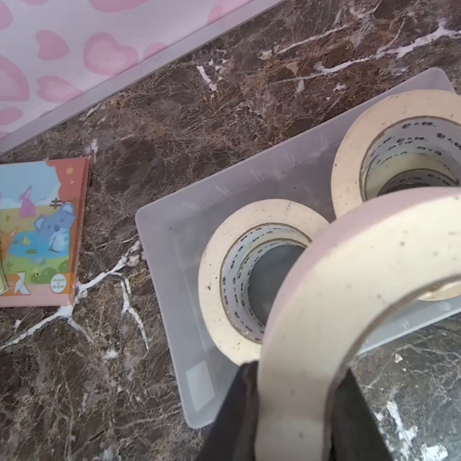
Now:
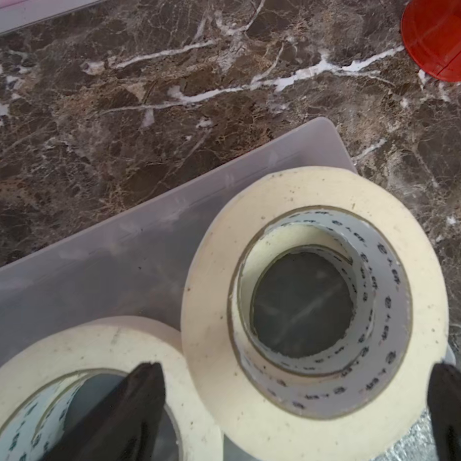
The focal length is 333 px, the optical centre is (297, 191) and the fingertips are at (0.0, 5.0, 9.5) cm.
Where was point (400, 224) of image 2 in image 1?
out of view
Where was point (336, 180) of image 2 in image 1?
[439, 98]
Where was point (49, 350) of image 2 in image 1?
[252, 210]
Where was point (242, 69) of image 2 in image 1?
[369, 43]
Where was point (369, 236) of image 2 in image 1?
out of view
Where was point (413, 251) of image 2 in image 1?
out of view
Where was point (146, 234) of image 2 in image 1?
[298, 166]
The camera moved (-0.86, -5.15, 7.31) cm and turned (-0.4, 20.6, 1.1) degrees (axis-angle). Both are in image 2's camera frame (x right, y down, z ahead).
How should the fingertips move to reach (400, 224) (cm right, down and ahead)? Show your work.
Same point in image 1: out of view, so can't triangulate
Estimated depth ≈ 14.9 cm
Right of the camera = (x - centre x) * depth / focal length = (400 - 297) * 14.9 / 333 = 4.6 cm
Down from the camera = (y - centre y) * depth / focal length = (224 - 191) * 14.9 / 333 = 1.5 cm
Offset = (right, down, depth) - fingertips = (4.6, 1.5, 14.9) - (0.0, 5.0, 9.5) = (4.6, -3.5, 5.4) cm
Would the fingertips close on that exact spot? no
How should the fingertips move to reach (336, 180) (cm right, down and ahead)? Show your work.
Same point in image 1: (439, 98)
Lens distortion: small, but non-square pixels can throw off triangulation
Estimated depth ≈ 14.8 cm
Right of the camera = (x - centre x) * depth / focal length = (336 - 297) * 14.8 / 333 = 1.7 cm
Down from the camera = (y - centre y) * depth / focal length = (180 - 191) * 14.8 / 333 = -0.5 cm
Offset = (right, down, depth) - fingertips = (1.7, -0.5, 14.8) - (0.0, 5.0, 9.5) = (1.7, -5.5, 5.3) cm
Would the fingertips close on that exact spot? no
